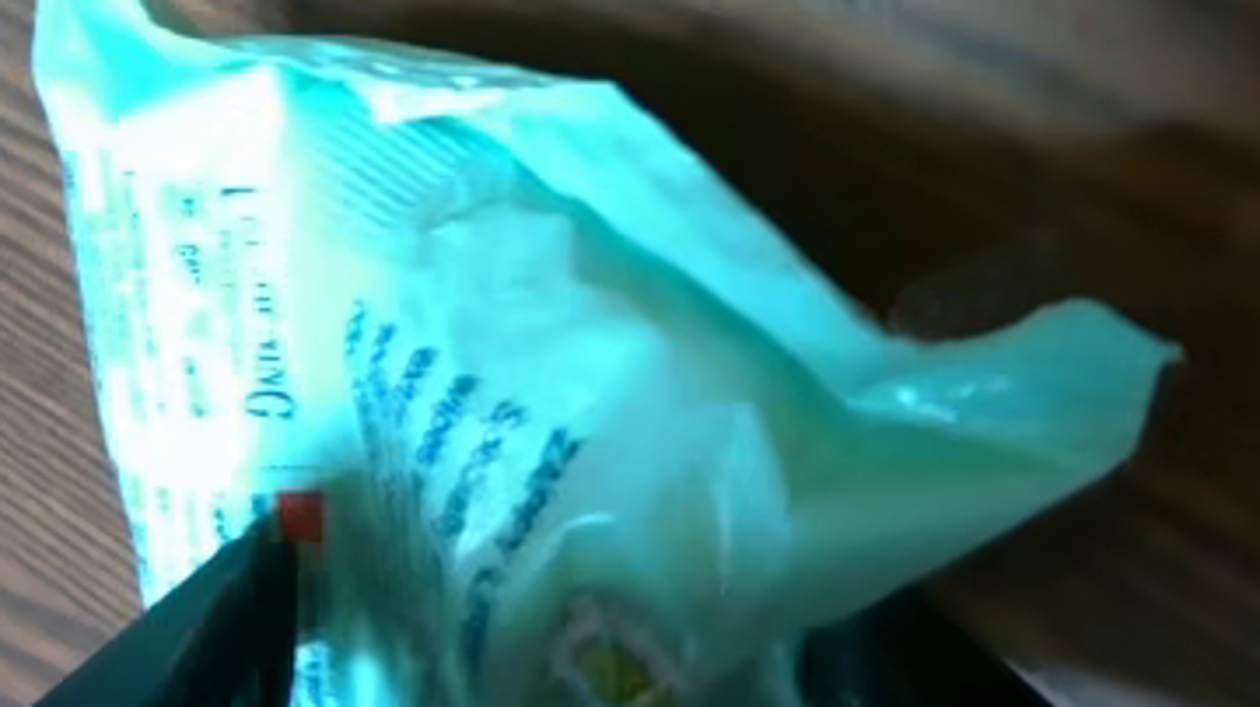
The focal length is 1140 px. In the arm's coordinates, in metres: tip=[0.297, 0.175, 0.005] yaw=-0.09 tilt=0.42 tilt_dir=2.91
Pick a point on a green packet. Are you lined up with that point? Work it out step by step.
Green packet: at (453, 316)
Spot straight below the gripper: (555, 605)
Gap right in the image ≈ -0.006 m
Gap up in the image ≈ 0.028 m
Image right, in the arm's axes = (cos(yaw), sin(yaw)) = (cos(-0.09), sin(-0.09)) = (0.996, -0.090)
Image up, in the arm's axes = (-sin(yaw), cos(yaw)) = (0.090, 0.996)
Move = gap right × image right + gap up × image up = -0.006 × (0.996, -0.090) + 0.028 × (0.090, 0.996) = (-0.003, 0.028) m
Goal = tip + move = (0.297, 0.175) + (-0.003, 0.028) = (0.294, 0.203) m
Distance to move = √((-0.003)² + 0.028²) = 0.028 m
Lined up (within 0.02 m)? 0.028 ≥ 0.02, so no
